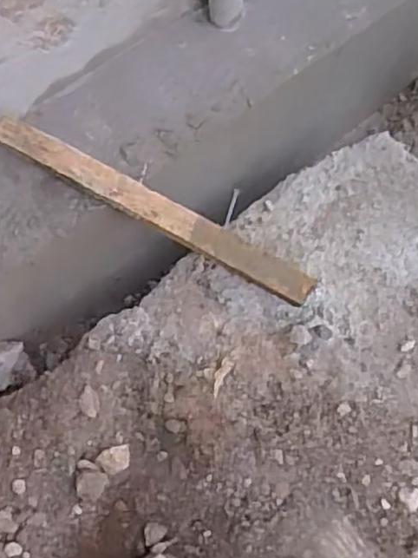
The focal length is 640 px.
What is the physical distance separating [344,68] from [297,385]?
0.480 m

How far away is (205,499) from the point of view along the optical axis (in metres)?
0.736

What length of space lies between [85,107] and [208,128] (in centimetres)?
16.7

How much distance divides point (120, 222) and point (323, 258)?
27.5 centimetres

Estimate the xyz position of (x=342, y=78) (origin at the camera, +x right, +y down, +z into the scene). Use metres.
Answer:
(0.204, -0.306, 0.967)

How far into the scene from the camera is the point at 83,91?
33.67 inches

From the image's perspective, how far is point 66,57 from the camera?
31.67 inches

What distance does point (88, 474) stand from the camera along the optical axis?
0.730 meters

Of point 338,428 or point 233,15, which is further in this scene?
point 233,15

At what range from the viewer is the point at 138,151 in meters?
0.824

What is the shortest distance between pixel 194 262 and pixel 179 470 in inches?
10.33

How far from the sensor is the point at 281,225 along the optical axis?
0.867 m

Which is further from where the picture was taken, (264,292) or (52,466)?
(264,292)

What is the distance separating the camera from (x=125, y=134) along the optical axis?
0.837m

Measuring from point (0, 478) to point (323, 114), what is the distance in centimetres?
70.0

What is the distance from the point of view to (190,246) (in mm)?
792

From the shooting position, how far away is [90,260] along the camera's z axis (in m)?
0.873

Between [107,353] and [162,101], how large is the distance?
0.339m

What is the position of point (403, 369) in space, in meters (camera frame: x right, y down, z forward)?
(0.243, 0.112, 0.802)

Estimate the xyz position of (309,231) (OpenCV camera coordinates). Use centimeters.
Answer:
(13.5, -6.5, 86.3)

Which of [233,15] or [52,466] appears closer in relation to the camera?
[52,466]
